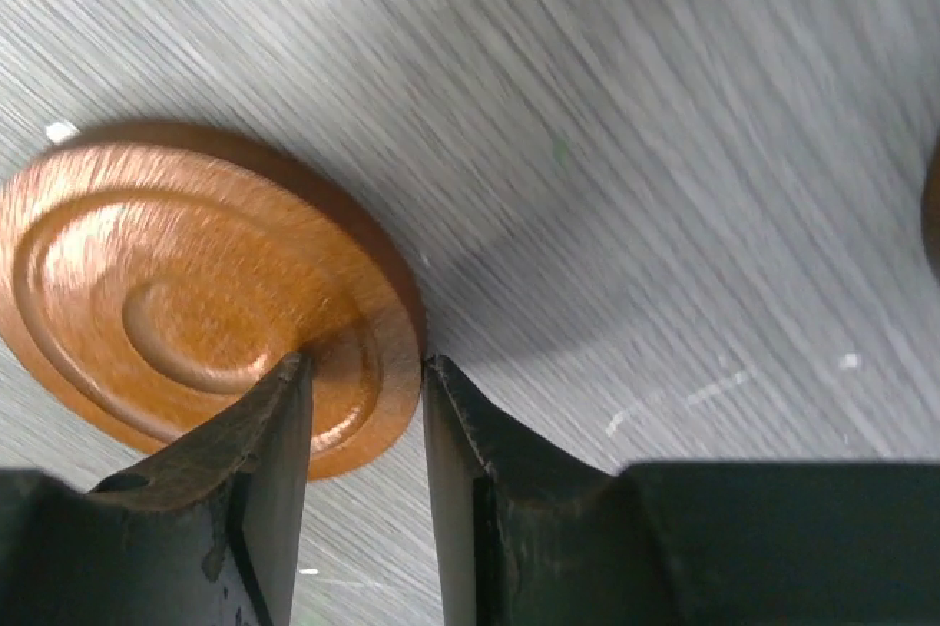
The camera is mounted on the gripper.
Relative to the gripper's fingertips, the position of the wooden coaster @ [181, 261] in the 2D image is higher.
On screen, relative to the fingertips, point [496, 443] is lower.
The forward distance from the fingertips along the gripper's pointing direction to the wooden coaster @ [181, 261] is 0.9 centimeters.
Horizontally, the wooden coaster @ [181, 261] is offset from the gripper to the left.
